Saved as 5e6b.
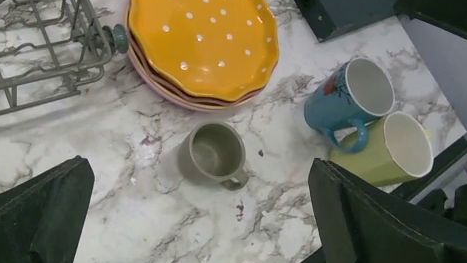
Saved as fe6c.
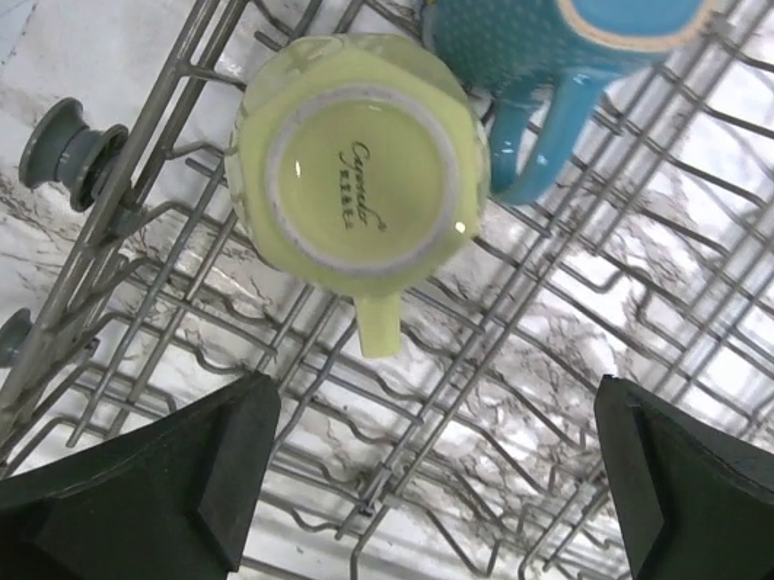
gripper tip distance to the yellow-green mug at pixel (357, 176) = 58mm
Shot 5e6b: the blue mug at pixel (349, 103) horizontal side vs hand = right
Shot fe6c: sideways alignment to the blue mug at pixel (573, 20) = right 36mm
